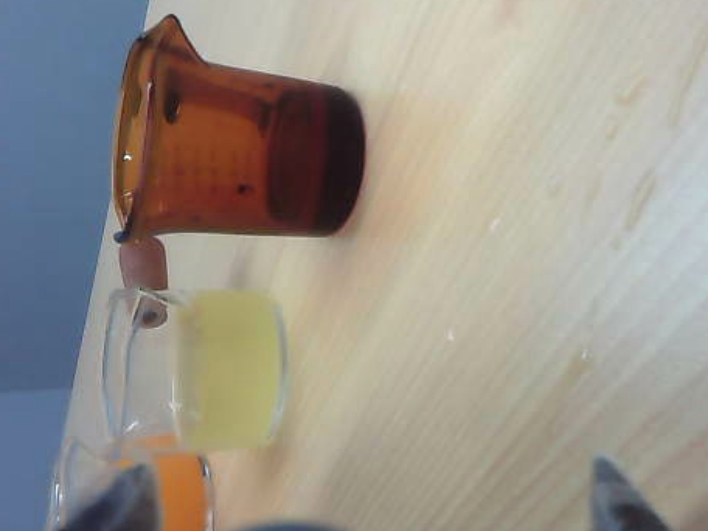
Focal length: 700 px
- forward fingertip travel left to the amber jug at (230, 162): 10.6 cm.
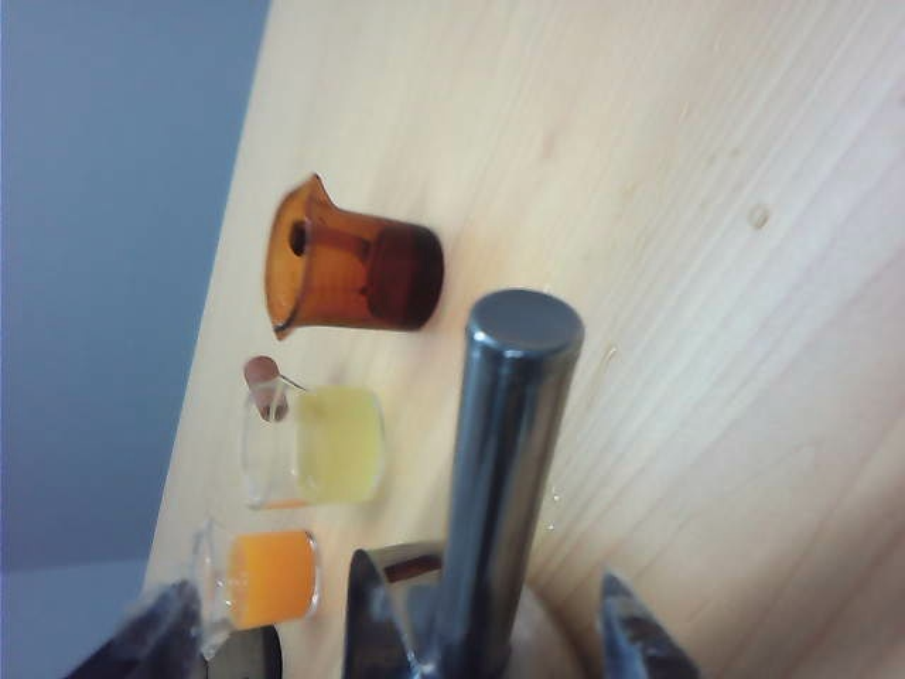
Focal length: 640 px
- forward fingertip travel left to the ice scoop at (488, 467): 1.8 cm.
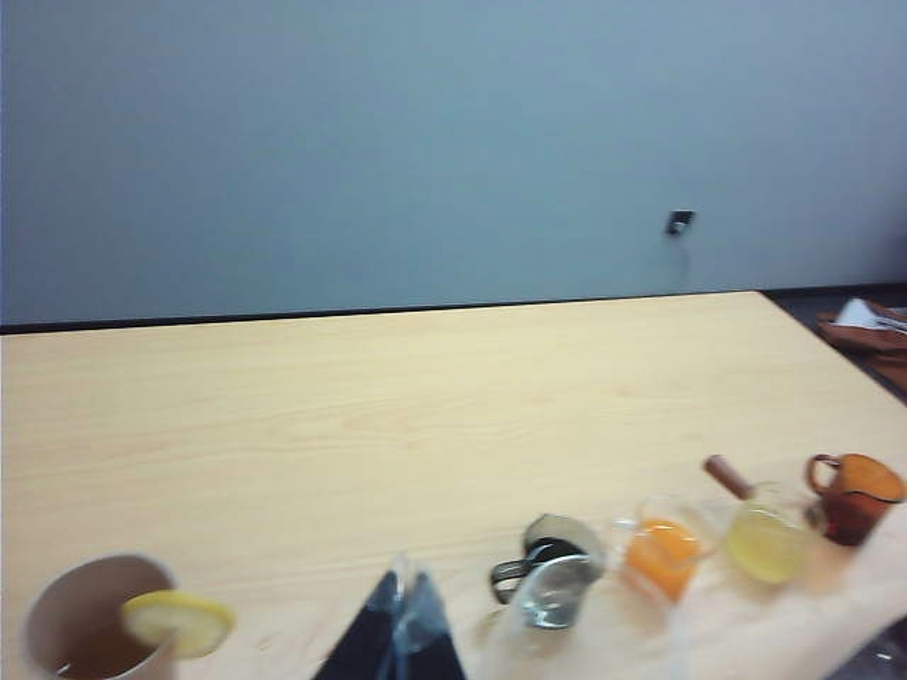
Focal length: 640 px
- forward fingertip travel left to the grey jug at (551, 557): 25.9 cm.
